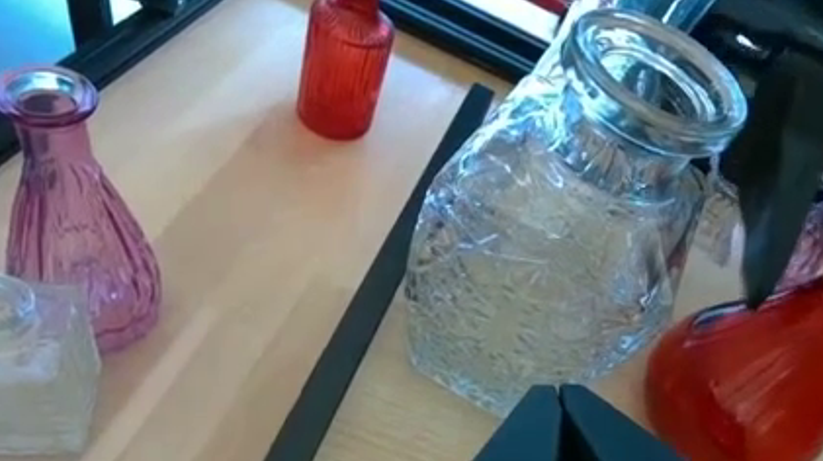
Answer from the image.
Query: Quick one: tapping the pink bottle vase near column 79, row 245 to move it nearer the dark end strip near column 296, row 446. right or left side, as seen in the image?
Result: left
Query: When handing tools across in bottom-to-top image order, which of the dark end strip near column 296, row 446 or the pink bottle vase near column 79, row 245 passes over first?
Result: the dark end strip
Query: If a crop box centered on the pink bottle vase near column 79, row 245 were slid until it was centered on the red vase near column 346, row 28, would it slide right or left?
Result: right
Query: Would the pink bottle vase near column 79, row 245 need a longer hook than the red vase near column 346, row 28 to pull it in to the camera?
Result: no
